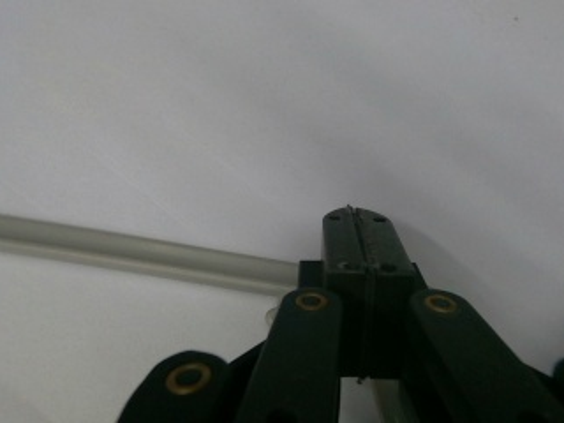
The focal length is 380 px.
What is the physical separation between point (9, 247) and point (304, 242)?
0.298 feet

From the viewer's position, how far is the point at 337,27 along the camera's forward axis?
0.465ft

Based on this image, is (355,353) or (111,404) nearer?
(355,353)

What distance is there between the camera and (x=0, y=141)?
0.442ft

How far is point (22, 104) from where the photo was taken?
13.8cm

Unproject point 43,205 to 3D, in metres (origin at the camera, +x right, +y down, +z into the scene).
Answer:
(-0.076, -0.002, 0.128)

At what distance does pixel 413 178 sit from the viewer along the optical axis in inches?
4.93

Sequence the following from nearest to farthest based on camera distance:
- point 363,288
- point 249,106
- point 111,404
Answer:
point 363,288 → point 111,404 → point 249,106

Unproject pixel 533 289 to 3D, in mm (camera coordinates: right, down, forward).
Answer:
(79, 25, 114)

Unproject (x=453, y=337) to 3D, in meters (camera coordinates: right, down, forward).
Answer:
(0.028, 0.021, 0.061)

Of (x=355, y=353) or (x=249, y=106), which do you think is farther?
(x=249, y=106)

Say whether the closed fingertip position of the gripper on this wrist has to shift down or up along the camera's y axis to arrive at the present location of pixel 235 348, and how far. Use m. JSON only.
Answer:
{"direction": "down", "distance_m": 0.033}

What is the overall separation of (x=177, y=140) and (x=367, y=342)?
0.300 ft

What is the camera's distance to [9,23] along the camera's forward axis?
0.147m

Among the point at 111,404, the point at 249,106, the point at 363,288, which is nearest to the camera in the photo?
the point at 363,288

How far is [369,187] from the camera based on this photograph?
12.5 cm

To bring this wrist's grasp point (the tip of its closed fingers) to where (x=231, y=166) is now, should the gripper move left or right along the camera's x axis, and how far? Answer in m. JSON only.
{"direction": "left", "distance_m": 0.035}

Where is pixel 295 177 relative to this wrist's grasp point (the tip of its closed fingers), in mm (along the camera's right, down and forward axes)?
(-14, -18, 16)

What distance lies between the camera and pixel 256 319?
4.54 inches

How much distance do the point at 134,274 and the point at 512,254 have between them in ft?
0.390

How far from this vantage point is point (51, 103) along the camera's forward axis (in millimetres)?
138

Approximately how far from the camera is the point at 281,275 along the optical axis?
11.9cm

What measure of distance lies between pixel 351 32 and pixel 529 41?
0.223ft

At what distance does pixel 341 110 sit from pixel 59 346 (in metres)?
0.115

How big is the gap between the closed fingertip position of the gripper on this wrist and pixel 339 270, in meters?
0.036

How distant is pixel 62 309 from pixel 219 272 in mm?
47
